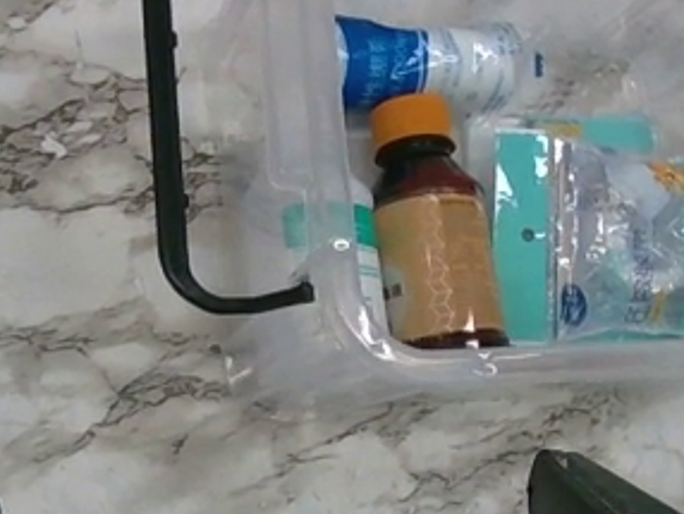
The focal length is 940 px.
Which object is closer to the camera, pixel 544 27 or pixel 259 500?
pixel 259 500

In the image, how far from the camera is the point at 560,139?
357 mm

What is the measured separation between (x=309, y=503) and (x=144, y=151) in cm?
13.9

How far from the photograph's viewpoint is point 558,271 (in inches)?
13.70

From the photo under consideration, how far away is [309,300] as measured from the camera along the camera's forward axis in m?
0.24

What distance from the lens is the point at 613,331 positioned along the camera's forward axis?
0.35m

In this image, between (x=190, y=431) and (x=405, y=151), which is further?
(x=405, y=151)

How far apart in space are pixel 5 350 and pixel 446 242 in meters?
0.15

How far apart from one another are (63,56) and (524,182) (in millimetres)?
172

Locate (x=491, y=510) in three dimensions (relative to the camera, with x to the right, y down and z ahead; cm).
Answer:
(5.7, 9.6, 35.1)

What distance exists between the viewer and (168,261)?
248 millimetres

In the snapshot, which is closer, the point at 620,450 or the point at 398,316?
the point at 398,316

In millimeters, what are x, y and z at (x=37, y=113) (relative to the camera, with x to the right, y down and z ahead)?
(-107, -50, 330)

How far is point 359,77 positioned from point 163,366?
0.406ft

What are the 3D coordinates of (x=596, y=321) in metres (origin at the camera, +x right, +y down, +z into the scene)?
(0.094, 0.024, 0.350)

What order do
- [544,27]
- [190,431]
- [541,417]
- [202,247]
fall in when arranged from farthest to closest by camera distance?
[544,27]
[541,417]
[202,247]
[190,431]

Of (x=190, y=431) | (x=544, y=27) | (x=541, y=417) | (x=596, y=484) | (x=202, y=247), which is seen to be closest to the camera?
(x=596, y=484)

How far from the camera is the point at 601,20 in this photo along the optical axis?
0.44 meters

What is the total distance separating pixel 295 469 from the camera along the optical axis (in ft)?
1.07

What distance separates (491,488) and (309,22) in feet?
0.65

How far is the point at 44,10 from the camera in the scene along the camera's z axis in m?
0.34

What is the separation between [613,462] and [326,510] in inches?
4.94

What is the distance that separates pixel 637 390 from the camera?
15.31 inches
